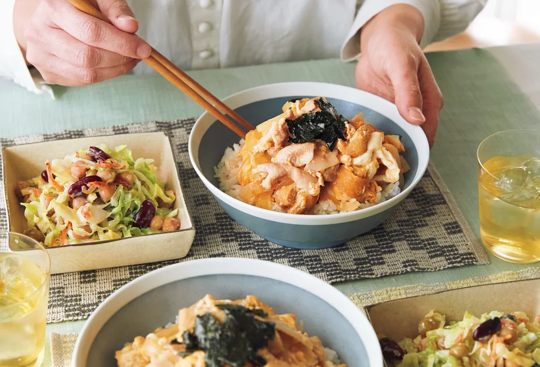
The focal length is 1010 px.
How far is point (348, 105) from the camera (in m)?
0.646
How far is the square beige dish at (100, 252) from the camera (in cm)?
61.7
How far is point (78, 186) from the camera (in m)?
0.612
